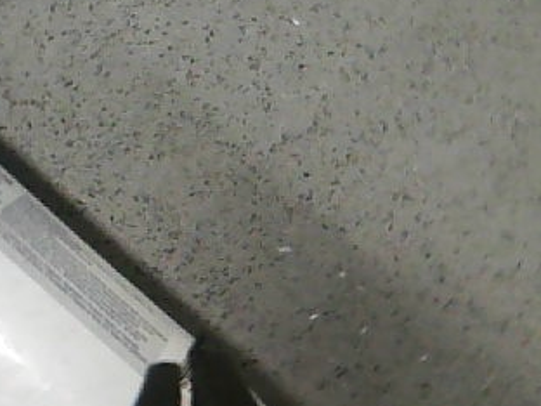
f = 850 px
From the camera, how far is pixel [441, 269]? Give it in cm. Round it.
35 cm.
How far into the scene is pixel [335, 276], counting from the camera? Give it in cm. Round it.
34 cm.
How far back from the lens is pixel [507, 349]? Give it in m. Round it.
0.36 m.
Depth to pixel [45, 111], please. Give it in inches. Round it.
13 in.
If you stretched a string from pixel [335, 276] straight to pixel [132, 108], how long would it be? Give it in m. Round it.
0.10 m.
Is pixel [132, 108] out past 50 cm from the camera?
No.
